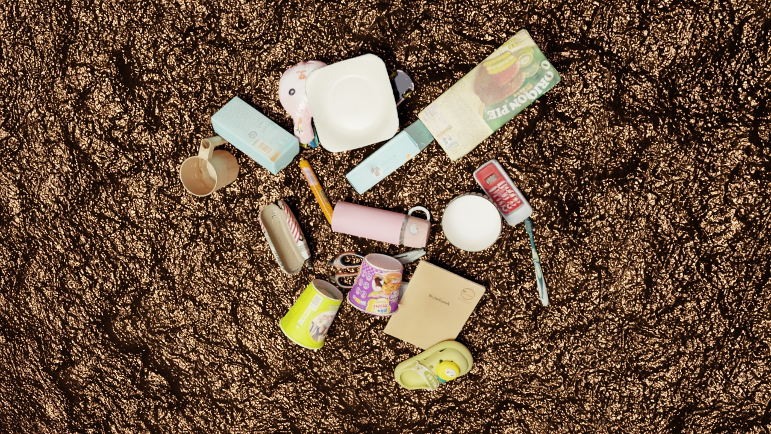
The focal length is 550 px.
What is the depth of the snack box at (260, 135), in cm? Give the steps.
Edge pixels: (219, 109), (292, 160)
Real size across the line of sight ~ 18.0 cm
Apparent size = sqrt((292 - 219)**2 + (160 - 109)**2) = 89 px
Distance = focal length * real size / apparent size = 550 * 18.0 / 89 = 111.2 cm
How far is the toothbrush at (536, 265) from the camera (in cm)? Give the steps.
Edge pixels: (526, 218), (545, 306)
Real size across the line of sight ~ 18.0 cm
Apparent size = sqrt((545 - 526)**2 + (306 - 218)**2) = 90 px
Distance = focal length * real size / apparent size = 550 * 18.0 / 90 = 110.0 cm
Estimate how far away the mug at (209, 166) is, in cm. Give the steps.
Edge pixels: (182, 183), (234, 155)
Real size across the line of sight ~ 12.4 cm
Apparent size = sqrt((234 - 182)**2 + (183 - 155)**2) = 59 px
Distance = focal length * real size / apparent size = 550 * 12.4 / 59 = 115.6 cm
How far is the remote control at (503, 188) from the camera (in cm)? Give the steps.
Edge pixels: (482, 165), (524, 220)
Real size across the line of sight ~ 13.6 cm
Apparent size = sqrt((524 - 482)**2 + (220 - 165)**2) = 69 px
Distance = focal length * real size / apparent size = 550 * 13.6 / 69 = 108.4 cm
